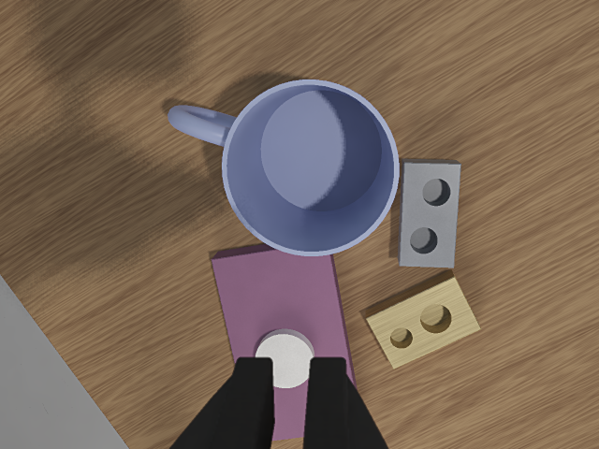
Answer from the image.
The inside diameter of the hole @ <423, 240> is 0.016 meters.
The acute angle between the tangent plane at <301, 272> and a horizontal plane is 0 degrees.
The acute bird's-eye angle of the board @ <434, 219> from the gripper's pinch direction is 89 degrees.
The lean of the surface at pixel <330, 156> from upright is 90 degrees.
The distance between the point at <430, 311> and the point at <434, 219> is 0.067 meters.
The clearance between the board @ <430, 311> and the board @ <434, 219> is 0.007 meters.
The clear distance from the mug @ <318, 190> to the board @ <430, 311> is 0.065 meters.
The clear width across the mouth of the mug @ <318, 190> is 0.079 meters.
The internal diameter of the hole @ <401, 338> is 0.014 meters.
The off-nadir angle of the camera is 14 degrees.
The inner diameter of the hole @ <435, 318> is 0.019 meters.
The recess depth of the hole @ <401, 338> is 0.010 meters.
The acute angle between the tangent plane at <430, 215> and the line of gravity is 90 degrees.
